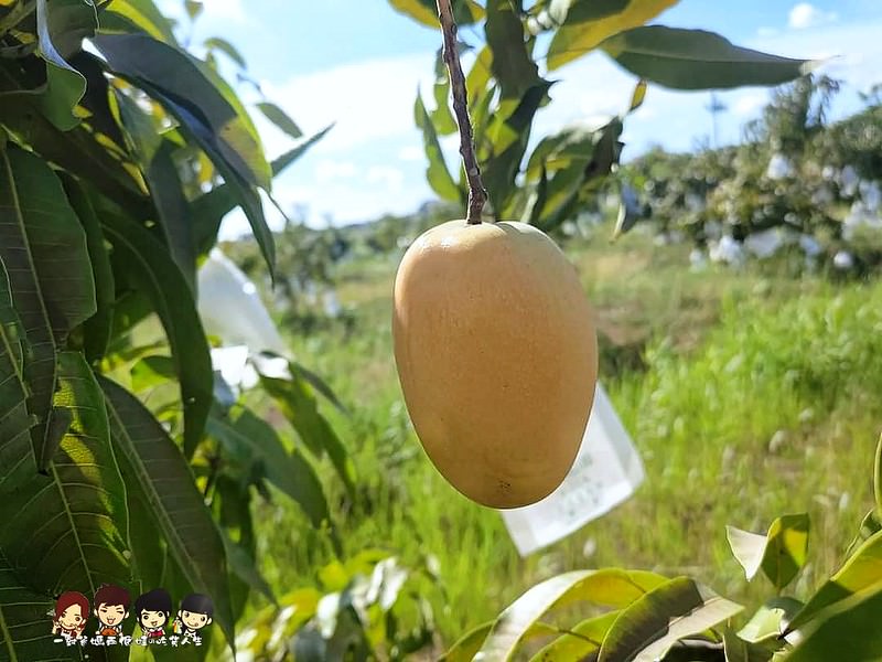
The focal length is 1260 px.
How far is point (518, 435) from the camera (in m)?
0.541
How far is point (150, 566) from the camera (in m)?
0.721
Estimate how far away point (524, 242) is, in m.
0.549
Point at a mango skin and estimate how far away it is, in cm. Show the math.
Position in the image: (494, 358)
Edge pixels: (472, 225), (518, 505)
Size in the image = sqrt((518 - 472)^2 + (505 - 225)^2) = 284 px
Real size ≈ 12.2 cm
Depth = focal length * real size / size in the image = 1260 * 12.2 / 284 = 54.1 cm
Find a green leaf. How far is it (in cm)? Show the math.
Position in the image: (171, 499)
Edge pixels: (103, 377), (233, 642)
Size in the image = sqrt((233 - 103)^2 + (642 - 377)^2) = 295 px
Real size ≈ 15.9 cm
Depth = focal length * real size / size in the image = 1260 * 15.9 / 295 = 67.9 cm
